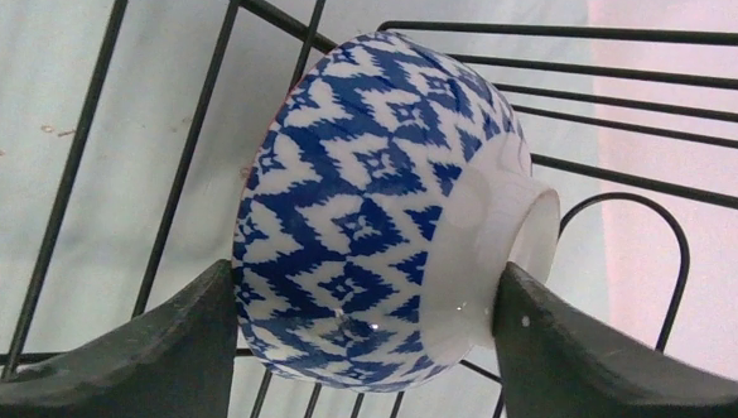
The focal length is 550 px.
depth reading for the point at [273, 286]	4.6 inches
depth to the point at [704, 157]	14.9 inches
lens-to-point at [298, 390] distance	8.2 inches
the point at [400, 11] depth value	8.0 inches
